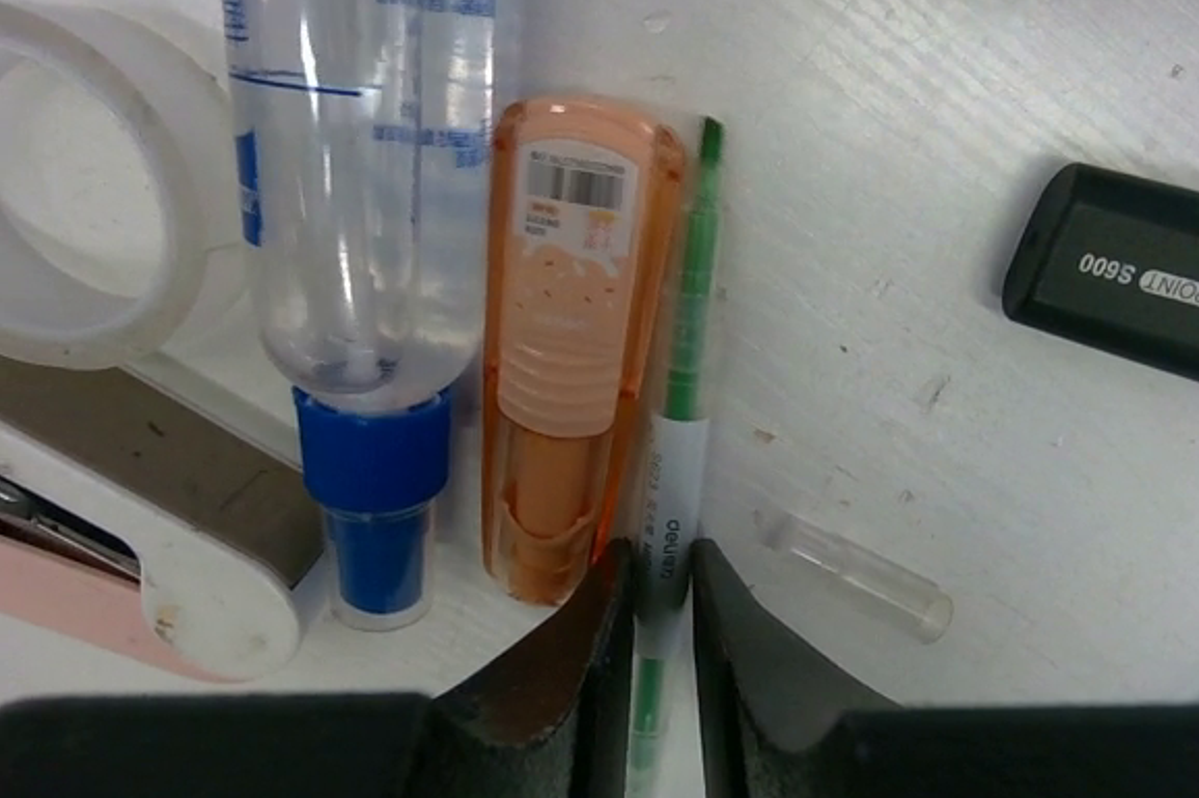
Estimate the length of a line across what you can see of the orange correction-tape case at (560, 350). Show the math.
True span: about 2.5 cm
Opposite edges: (484, 347), (650, 355)
Span in pixels = sqrt((650 - 484)^2 + (355 - 347)^2) = 166 px
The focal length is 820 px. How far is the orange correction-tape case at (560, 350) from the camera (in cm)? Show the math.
Distance from the camera = focal length * true span / span in pixels = 820 * 2.5 / 166 = 12.3 cm
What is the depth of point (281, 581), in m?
0.126
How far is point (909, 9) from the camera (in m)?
0.112
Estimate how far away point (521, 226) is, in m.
0.114
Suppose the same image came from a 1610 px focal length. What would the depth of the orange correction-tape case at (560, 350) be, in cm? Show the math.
Distance from the camera = focal length * true span / span in pixels = 1610 * 2.5 / 166 = 24.2 cm
